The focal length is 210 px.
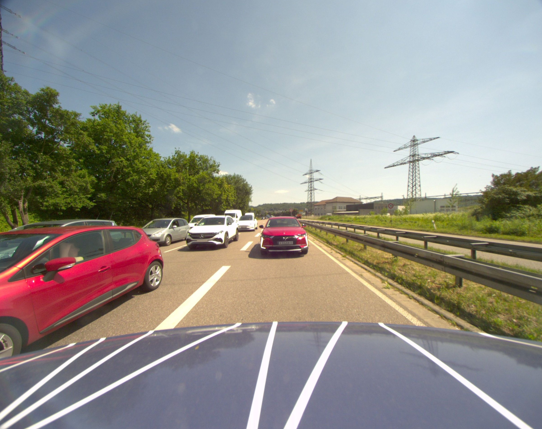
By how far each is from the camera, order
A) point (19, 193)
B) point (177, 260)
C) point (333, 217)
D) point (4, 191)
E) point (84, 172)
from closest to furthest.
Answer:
1. point (177, 260)
2. point (4, 191)
3. point (19, 193)
4. point (84, 172)
5. point (333, 217)

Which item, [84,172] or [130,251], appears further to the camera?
[84,172]

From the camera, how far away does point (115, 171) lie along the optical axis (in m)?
24.8

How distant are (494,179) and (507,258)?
3174 cm

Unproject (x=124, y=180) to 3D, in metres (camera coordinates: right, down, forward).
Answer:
(-17.10, -3.95, 24.49)

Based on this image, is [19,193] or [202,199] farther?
[202,199]

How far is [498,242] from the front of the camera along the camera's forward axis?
42.2ft

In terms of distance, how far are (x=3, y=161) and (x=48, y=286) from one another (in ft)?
36.2

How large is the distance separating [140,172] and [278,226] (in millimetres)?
22885

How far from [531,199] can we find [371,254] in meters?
26.9

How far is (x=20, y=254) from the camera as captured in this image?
10.9 feet

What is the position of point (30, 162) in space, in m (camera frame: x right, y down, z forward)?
(-12.12, -2.60, 10.73)

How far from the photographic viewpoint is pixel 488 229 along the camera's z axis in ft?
51.7

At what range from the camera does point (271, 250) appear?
7.68 metres

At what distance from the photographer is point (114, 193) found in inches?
963

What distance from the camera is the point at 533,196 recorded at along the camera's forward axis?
67.2ft

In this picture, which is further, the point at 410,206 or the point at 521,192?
the point at 410,206

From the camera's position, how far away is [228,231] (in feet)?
35.1

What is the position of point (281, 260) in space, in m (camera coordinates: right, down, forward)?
(0.37, 1.69, 7.59)

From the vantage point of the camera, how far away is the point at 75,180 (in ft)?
39.7

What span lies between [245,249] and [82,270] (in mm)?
7364

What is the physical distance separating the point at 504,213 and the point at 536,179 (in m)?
6.83

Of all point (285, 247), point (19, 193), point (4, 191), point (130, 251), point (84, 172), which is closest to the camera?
point (130, 251)
